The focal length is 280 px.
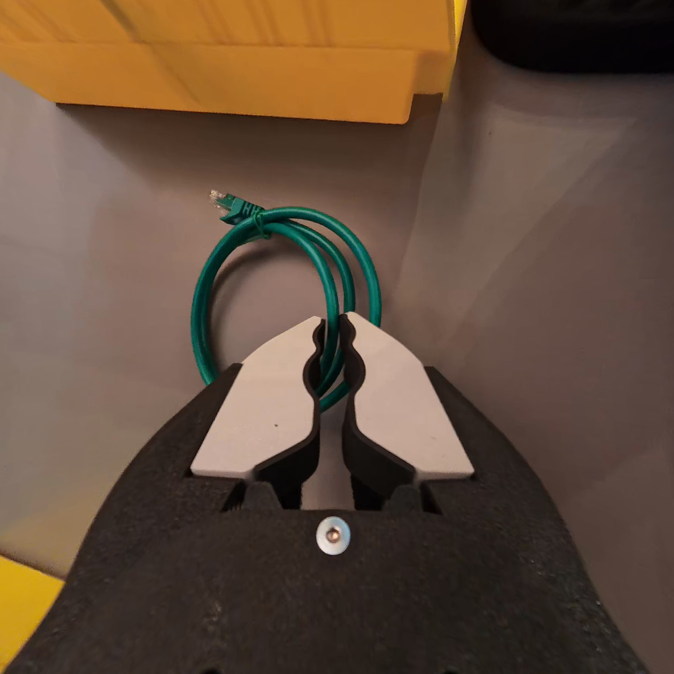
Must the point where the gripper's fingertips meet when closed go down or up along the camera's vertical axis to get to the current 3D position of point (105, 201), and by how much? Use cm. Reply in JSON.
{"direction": "up", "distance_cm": 8.9}

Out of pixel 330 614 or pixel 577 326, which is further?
pixel 577 326

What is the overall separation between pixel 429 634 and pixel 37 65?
1.019 feet

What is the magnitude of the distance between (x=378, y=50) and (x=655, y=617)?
0.30 meters

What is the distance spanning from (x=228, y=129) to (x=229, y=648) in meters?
0.24

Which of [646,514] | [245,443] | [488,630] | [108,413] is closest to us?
[488,630]

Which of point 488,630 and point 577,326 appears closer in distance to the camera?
point 488,630

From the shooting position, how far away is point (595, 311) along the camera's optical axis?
151 mm

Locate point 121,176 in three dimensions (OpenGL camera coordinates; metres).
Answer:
(-0.154, 0.114, -0.202)

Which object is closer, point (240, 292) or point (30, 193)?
point (240, 292)

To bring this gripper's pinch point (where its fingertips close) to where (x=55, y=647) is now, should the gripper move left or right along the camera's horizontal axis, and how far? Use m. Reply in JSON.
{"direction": "left", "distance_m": 0.039}

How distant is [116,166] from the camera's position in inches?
7.99

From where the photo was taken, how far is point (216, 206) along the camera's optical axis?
0.19 metres

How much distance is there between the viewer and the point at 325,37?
4.71 inches

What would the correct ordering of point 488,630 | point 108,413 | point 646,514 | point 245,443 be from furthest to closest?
point 108,413 > point 646,514 > point 245,443 > point 488,630

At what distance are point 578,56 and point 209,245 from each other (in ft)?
0.76

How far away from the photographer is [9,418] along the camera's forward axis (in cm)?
21.4

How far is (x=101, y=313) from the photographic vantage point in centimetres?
20.3

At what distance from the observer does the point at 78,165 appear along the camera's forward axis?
8.20 inches

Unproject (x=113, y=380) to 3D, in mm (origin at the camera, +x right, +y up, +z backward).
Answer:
(-158, -31, -200)

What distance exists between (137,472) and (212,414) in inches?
0.77

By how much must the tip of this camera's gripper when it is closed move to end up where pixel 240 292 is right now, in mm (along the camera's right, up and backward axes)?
(-62, 20, -42)

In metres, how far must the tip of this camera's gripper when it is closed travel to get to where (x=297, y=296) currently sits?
0.05

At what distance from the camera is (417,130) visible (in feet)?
0.55

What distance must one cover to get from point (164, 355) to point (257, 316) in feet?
0.24

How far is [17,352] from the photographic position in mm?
214

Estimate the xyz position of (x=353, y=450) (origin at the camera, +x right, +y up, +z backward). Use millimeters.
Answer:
(4, -30, -75)
